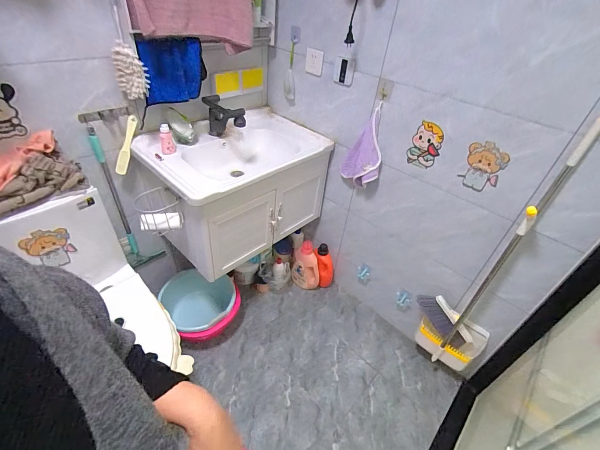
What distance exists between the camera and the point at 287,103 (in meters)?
1.39

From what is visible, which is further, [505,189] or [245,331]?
[245,331]

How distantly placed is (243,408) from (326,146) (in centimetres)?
116.7

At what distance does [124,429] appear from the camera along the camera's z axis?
0.778 ft

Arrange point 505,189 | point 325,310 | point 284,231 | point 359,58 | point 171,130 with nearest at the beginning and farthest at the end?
point 505,189 < point 359,58 < point 171,130 < point 284,231 < point 325,310

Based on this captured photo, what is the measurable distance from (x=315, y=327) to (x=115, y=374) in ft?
4.64

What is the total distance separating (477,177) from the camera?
3.188 feet

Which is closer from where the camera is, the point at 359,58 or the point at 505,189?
the point at 505,189

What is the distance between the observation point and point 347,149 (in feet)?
4.24

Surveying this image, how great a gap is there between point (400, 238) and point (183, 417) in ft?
3.72

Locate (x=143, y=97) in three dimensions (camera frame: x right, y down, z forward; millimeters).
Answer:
(-499, -408, 957)

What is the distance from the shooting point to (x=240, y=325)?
1523mm

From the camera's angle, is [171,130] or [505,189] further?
[171,130]

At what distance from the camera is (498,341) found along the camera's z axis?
3.898 feet

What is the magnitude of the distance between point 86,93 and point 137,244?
2.201 ft

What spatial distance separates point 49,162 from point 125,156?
26.0cm

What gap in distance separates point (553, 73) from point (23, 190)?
140.7 cm

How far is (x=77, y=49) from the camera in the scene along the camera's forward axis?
855 mm

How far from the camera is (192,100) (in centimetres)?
114.3

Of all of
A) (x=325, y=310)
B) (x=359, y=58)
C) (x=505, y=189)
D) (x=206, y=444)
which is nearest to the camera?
(x=206, y=444)

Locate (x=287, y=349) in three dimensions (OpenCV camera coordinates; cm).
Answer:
(-6.2, 61.4, 149.2)

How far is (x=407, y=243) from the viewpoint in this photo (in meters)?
1.30

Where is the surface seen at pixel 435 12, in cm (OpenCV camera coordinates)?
(37.4, -59.0, 82.3)
